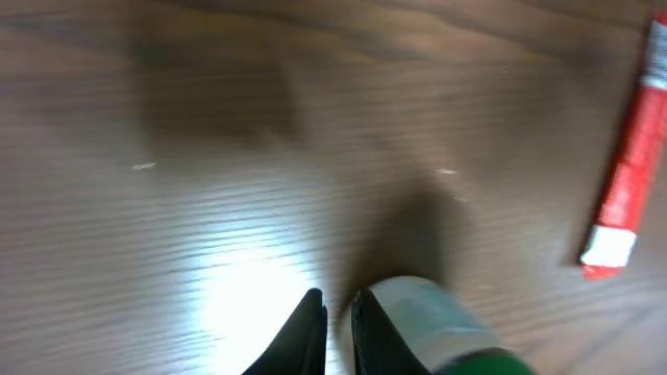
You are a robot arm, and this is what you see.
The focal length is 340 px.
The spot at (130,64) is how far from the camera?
11.8 cm from the camera.

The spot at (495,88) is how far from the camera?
16.6 cm from the camera.

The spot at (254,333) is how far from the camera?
15.8 cm from the camera.

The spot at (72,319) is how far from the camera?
13.2 cm from the camera.

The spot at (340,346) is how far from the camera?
17.4 cm from the camera.

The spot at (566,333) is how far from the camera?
23.1 cm from the camera.

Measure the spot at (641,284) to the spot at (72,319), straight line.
34.5 cm or so.

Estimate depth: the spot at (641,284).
Roughly 24.4 cm.

